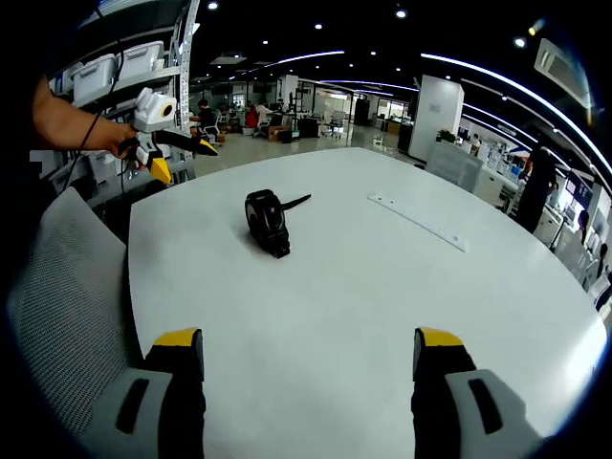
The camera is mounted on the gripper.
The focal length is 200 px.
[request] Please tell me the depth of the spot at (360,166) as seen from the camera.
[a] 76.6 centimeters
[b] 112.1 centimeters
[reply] a
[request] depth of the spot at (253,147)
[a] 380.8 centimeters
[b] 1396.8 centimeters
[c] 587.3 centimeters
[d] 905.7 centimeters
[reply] a
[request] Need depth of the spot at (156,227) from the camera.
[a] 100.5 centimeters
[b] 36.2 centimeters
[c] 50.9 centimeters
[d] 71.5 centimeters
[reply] b
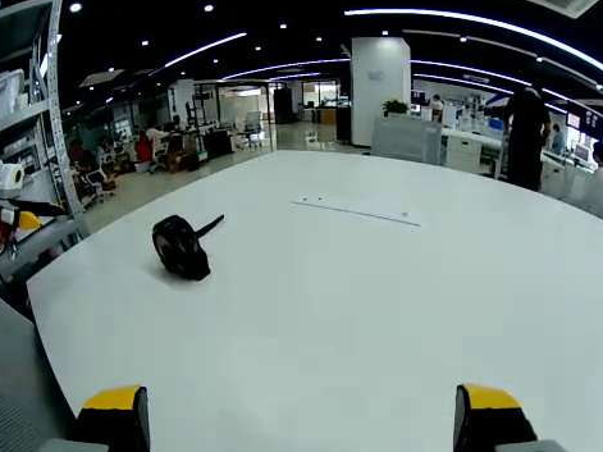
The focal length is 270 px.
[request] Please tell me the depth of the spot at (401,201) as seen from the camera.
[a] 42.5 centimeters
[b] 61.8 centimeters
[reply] b
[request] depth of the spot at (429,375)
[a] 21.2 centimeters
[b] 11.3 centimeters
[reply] a
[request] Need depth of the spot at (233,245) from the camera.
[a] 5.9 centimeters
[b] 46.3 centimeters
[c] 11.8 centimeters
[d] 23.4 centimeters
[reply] b
